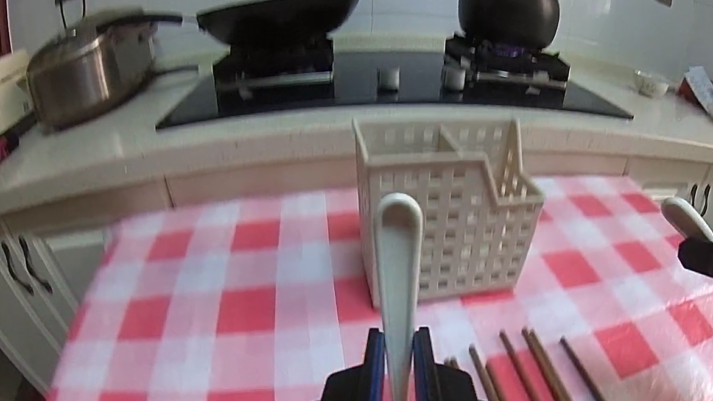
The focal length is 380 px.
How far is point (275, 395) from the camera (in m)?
0.260
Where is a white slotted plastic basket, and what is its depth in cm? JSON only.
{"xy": [477, 198], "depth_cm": 27.7}
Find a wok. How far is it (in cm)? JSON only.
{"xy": [287, 19], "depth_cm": 50.1}
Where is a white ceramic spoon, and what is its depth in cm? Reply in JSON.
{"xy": [399, 223], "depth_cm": 9.8}
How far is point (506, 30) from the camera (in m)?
0.604
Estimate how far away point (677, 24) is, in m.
0.929
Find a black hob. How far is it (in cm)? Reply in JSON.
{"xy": [355, 69], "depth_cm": 66.0}
